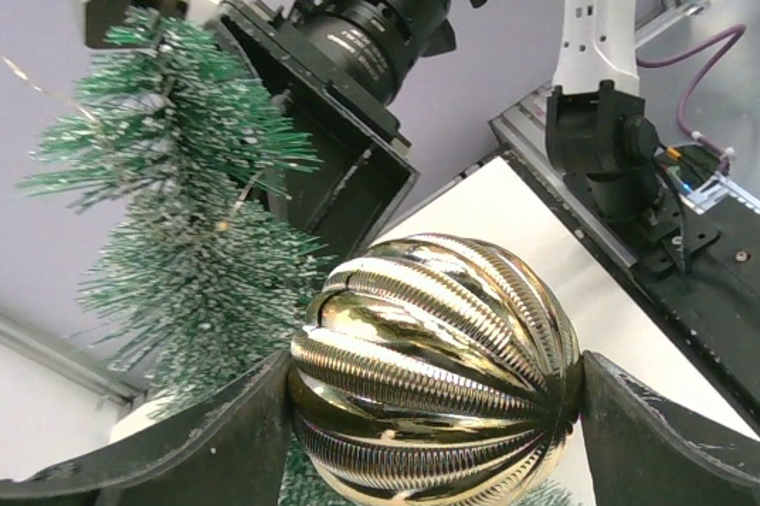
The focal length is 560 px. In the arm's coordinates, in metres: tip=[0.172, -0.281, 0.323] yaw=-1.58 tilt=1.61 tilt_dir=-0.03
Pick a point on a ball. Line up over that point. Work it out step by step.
Ball: at (437, 372)
Going straight down, the gripper lands at: (440, 364)
Error right in the picture ≈ 0.010 m
Error up in the picture ≈ -0.017 m
Picture right, in the arm's axes = (cos(yaw), sin(yaw)) = (cos(-1.58), sin(-1.58)) = (-0.009, -1.000)
Picture up, in the arm's axes = (-sin(yaw), cos(yaw)) = (1.000, -0.009)
Move = error right * picture right + error up * picture up = 0.010 * (-0.009, -1.000) + (-0.017) * (1.000, -0.009) = (-0.017, -0.010) m
New position = tip + move = (0.172, -0.281) + (-0.017, -0.010) = (0.155, -0.291) m
Distance to move = sqrt((-0.017)^2 + (-0.010)^2) = 0.01972 m
Lined up before the move (within 0.02 m)? 0.01972 < 0.02, so yes
